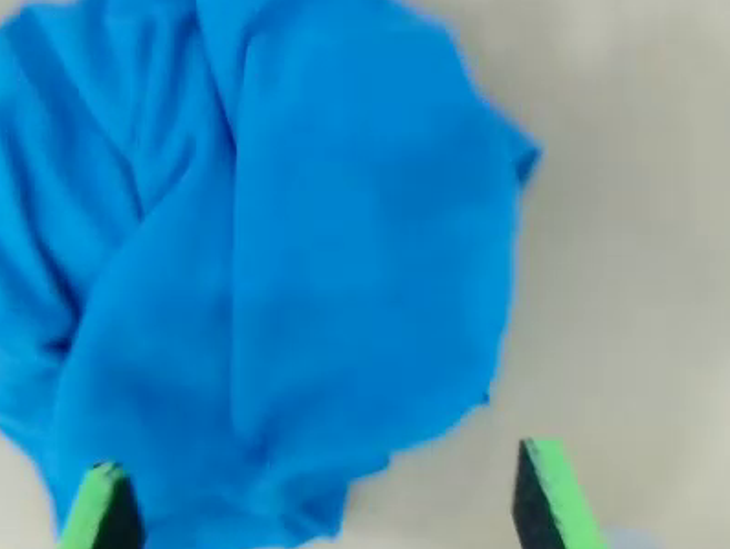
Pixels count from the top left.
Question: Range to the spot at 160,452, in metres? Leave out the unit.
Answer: 0.218

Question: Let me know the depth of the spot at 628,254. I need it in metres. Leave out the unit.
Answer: 0.229

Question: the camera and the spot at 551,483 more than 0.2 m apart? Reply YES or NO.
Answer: NO

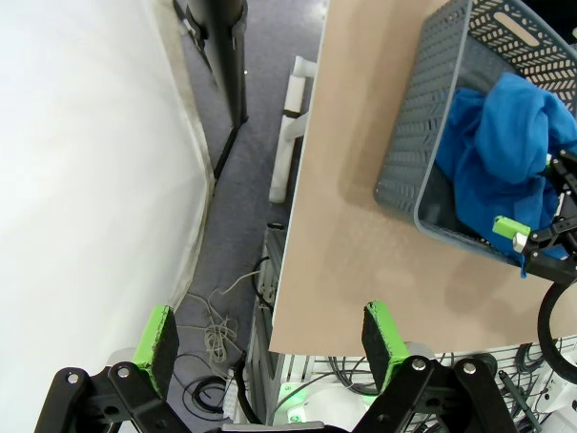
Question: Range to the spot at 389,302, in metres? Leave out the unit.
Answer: 0.471

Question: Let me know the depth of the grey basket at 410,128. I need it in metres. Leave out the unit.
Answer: 0.365

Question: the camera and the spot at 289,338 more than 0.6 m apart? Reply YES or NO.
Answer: NO

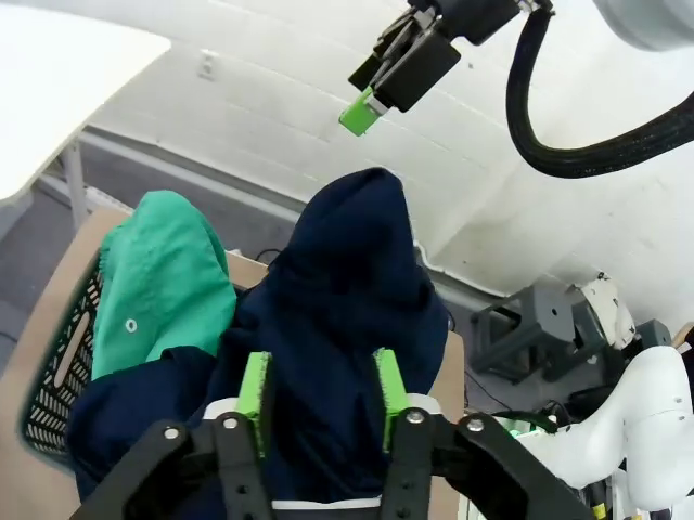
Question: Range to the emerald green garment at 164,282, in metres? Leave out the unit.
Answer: 0.278

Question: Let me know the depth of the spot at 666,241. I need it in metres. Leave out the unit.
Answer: 1.512

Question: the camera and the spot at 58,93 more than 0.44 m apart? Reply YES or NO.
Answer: YES

